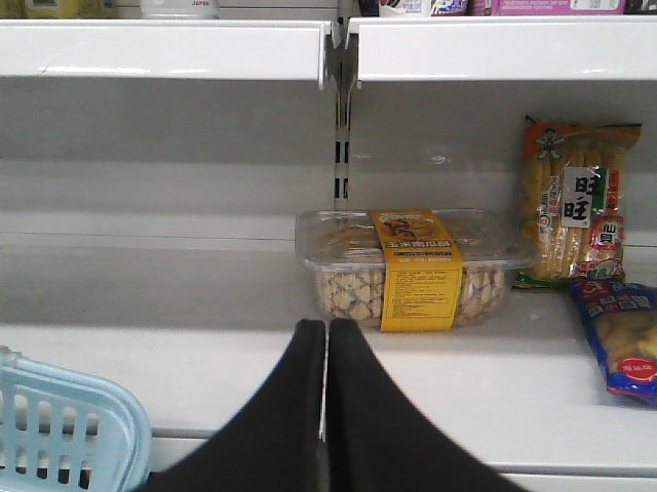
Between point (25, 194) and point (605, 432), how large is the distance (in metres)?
0.743

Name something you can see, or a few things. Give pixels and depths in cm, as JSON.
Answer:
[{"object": "yellow-labelled biscuit tray", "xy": [411, 268], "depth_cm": 48.0}]

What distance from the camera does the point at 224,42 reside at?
285 millimetres

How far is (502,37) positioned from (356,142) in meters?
0.407

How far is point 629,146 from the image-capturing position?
23.83 inches

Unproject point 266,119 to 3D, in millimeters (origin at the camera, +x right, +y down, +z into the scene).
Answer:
(-81, -141, 657)

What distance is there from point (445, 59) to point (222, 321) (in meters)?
0.391

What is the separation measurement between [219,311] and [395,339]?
0.201 meters

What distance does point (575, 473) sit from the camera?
0.372m

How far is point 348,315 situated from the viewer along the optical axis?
52.3cm

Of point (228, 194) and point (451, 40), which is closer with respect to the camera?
point (451, 40)

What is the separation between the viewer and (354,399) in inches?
3.26

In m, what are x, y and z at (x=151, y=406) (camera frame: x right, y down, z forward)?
(-0.150, 0.151, 0.433)

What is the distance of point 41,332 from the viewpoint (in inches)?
21.18

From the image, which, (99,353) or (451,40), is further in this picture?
(99,353)

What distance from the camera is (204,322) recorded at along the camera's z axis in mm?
553

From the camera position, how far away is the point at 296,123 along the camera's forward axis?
657 mm

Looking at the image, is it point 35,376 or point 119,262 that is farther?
point 119,262
